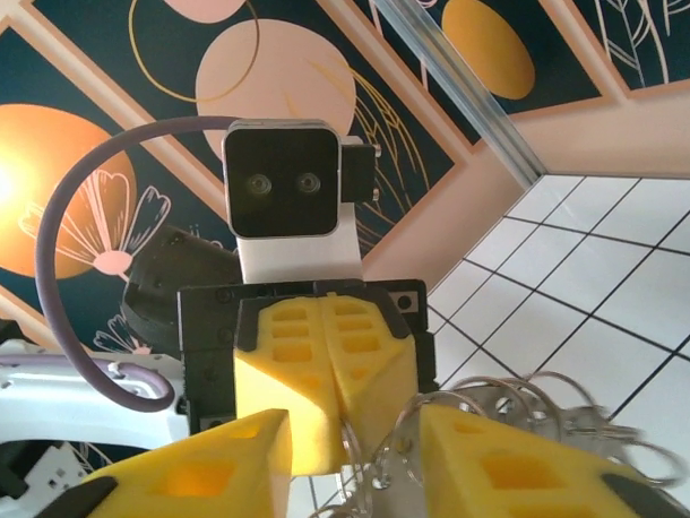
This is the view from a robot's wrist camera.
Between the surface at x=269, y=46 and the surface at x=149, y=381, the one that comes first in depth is the surface at x=149, y=381.
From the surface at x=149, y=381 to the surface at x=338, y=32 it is 61.9 centimeters.
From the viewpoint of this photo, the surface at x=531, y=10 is 53.1 centimeters away.
